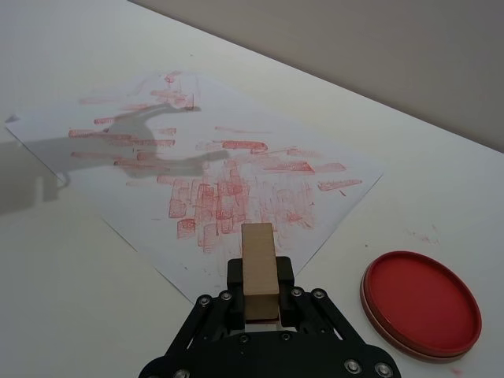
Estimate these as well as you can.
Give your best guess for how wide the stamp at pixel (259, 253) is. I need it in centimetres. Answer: Around 1.6cm
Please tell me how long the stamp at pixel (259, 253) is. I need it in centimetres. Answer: Around 4.9cm
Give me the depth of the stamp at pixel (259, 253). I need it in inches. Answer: Around 5.9in
